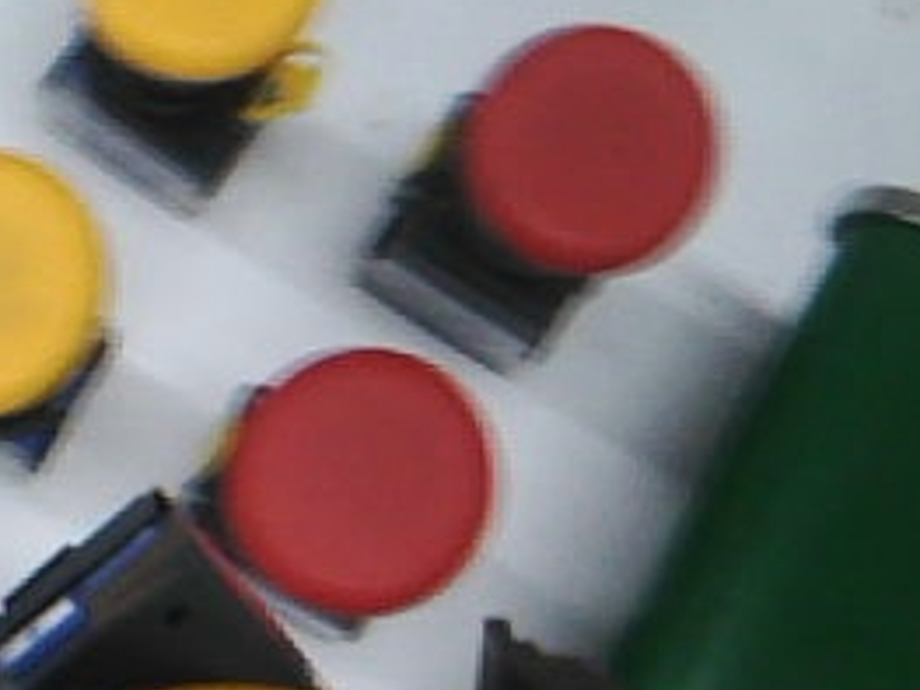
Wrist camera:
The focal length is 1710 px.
<question>Is the red button at pixel 585,159's width under 50 mm?</question>
<answer>yep</answer>
